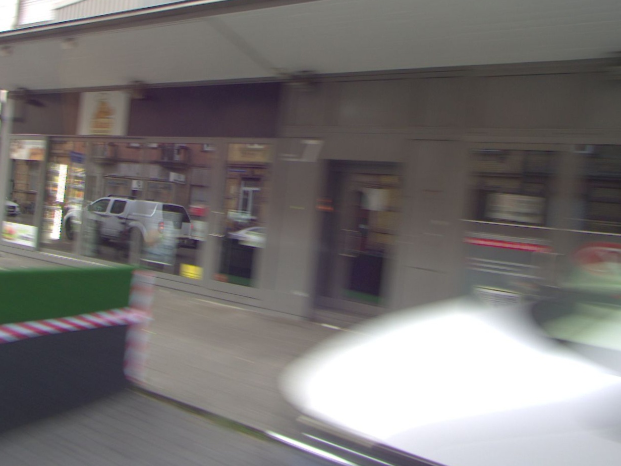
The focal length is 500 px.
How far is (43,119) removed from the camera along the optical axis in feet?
31.2

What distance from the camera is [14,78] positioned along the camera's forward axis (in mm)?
8908

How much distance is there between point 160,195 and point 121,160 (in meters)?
1.83

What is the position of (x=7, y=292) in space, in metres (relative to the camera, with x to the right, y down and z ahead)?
(-4.40, 0.82, 6.70)

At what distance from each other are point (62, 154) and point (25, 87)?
1.95 m

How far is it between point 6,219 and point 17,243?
65 cm

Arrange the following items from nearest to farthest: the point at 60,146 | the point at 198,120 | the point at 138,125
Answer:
the point at 198,120 < the point at 138,125 < the point at 60,146

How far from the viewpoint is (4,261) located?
956cm

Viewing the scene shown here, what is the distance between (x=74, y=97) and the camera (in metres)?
9.23

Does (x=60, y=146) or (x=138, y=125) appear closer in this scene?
(x=138, y=125)

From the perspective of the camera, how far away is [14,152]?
32.5ft

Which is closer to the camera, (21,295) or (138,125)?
(21,295)

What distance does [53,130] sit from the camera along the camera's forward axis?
9439mm

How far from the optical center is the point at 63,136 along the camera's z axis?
30.5 feet

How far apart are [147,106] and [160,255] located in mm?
2490

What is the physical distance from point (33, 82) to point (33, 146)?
1.30 metres

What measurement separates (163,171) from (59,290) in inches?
306

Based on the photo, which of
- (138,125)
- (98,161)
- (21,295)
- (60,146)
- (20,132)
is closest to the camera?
(21,295)

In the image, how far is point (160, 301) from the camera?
7425 millimetres

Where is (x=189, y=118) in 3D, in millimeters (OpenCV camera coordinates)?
(-2044, -1813, 8016)

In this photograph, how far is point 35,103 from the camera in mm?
9677

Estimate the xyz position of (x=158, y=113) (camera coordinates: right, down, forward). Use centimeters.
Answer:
(-264, -196, 826)

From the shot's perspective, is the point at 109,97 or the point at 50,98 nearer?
the point at 109,97
